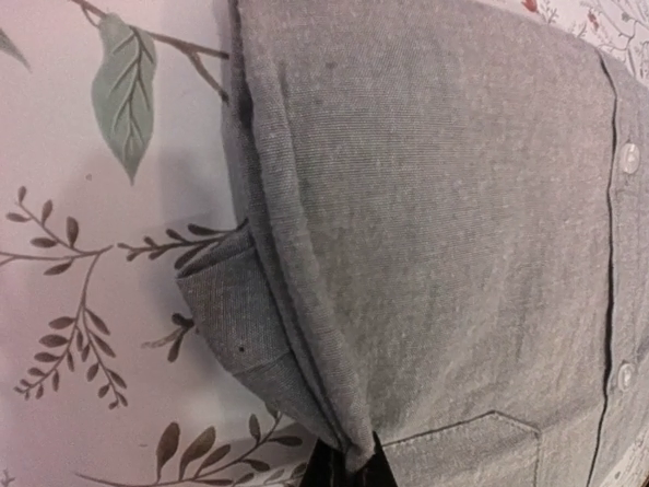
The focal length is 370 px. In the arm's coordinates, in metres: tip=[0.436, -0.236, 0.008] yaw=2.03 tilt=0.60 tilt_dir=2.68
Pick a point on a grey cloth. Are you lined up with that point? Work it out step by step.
Grey cloth: pixel (445, 281)
Spot straight below the gripper: (337, 436)
Error right in the image ≈ 0.032 m
Error up in the image ≈ 0.043 m
Image right, in the arm's axes = (cos(yaw), sin(yaw)) = (cos(2.03), sin(2.03)) = (-0.443, 0.896)
Image up, in the arm's axes = (-sin(yaw), cos(yaw)) = (-0.896, -0.443)
Move = error right · image right + error up · image up = 0.032 · (-0.443, 0.896) + 0.043 · (-0.896, -0.443) = (-0.053, 0.010) m
New position = tip + move = (0.436, -0.236) + (-0.053, 0.010) = (0.383, -0.226) m
Distance to move = √((-0.053)² + 0.010²) = 0.054 m
Lined up (within 0.02 m)? 0.054 ≥ 0.02, so no
